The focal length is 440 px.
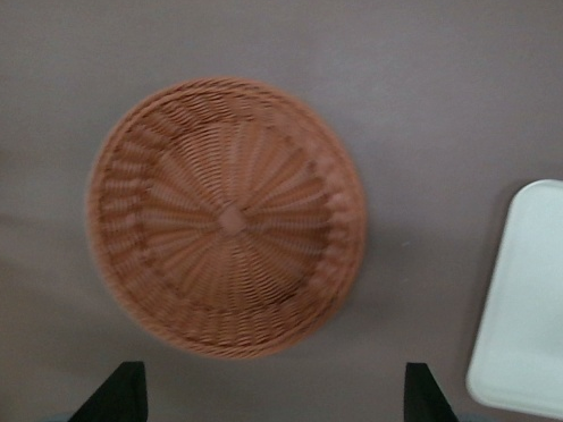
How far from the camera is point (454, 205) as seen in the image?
47.1 cm

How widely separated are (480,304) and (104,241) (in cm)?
42.4

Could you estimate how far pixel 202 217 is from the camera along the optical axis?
507 millimetres

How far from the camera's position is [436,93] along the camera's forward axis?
1.506 ft

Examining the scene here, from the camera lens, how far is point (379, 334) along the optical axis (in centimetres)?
50.5

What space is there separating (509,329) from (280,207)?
29.4cm

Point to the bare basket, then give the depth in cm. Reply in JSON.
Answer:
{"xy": [225, 218], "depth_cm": 50.1}

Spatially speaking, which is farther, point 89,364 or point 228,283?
point 89,364

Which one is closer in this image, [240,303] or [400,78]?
[400,78]

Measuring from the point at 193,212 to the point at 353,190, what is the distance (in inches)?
7.38

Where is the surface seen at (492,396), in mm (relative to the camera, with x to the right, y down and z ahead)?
(246, 217, 488)

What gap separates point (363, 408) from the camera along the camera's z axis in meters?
0.522

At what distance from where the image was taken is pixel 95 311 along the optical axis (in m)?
0.559

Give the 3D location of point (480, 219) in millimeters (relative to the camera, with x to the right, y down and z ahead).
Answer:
(219, 9, 469)

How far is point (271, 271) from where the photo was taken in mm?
502

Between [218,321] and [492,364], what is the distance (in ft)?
1.048

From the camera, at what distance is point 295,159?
0.480 m

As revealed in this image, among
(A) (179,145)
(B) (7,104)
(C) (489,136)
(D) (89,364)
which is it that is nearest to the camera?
(C) (489,136)
